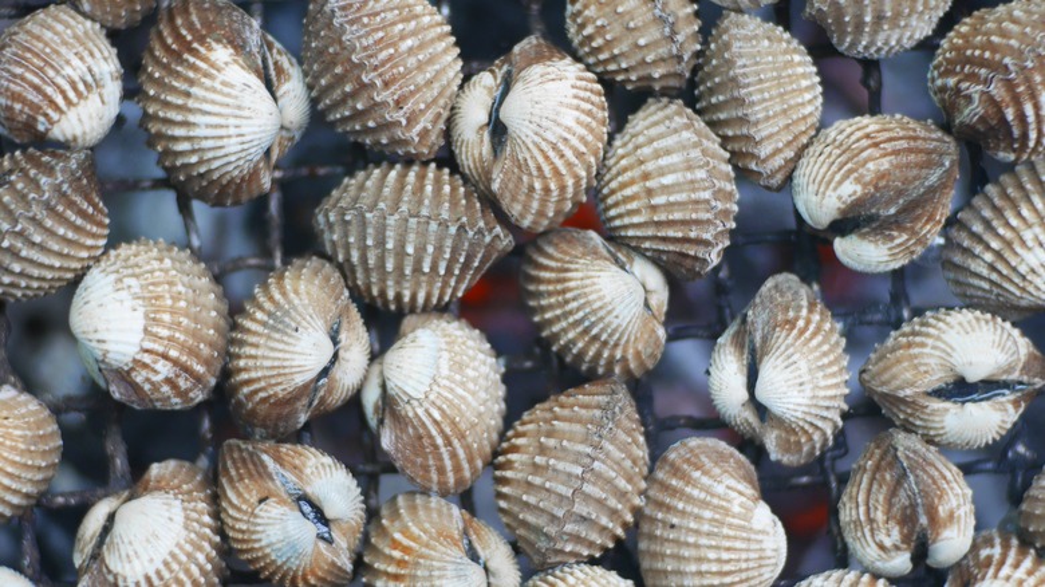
the seashell at pixel 410,235 width (real) (mm) = 27
the seashell at pixel 410,235 depth value (mm) = 300
